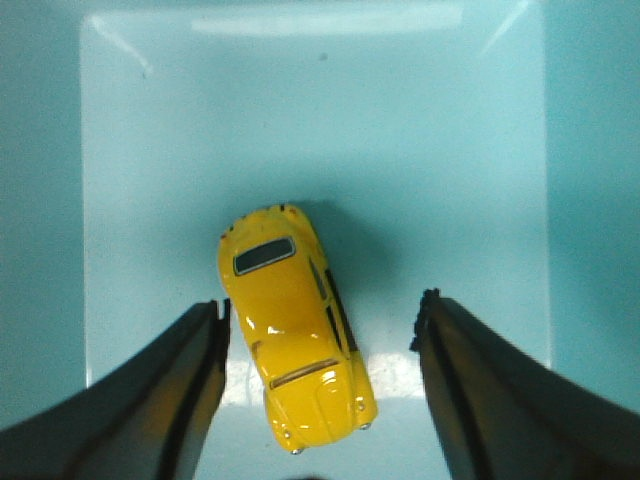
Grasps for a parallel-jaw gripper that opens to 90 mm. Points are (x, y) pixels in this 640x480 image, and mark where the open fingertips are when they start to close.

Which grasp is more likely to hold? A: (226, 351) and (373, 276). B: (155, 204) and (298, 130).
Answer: A

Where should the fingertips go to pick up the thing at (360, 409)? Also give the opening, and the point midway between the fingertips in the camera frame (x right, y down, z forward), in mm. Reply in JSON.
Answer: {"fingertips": [[231, 339], [364, 290]], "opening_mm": 64, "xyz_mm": [-10, 44, 222]}

